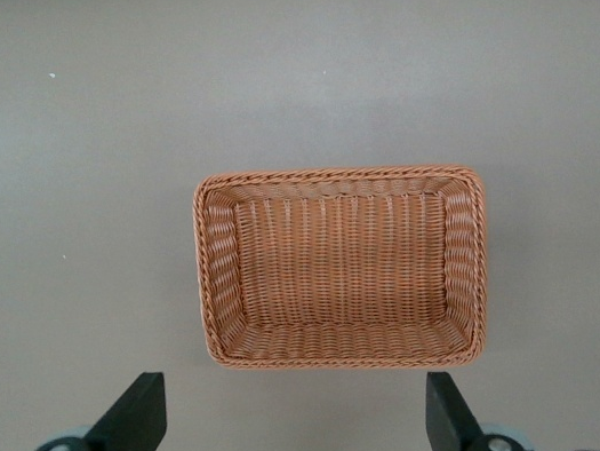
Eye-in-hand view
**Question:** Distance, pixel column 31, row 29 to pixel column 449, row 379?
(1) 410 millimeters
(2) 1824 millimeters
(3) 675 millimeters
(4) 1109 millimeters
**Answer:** 3

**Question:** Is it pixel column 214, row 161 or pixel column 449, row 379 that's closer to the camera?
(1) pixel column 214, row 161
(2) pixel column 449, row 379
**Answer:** 2

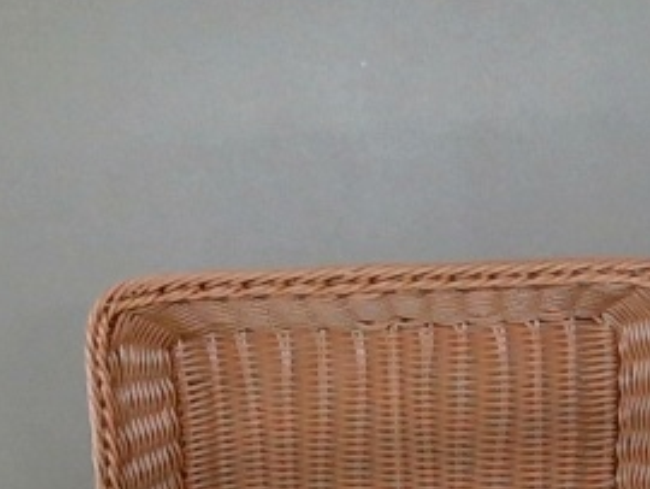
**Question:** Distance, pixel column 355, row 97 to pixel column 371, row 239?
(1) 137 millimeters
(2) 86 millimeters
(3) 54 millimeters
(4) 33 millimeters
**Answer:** 2

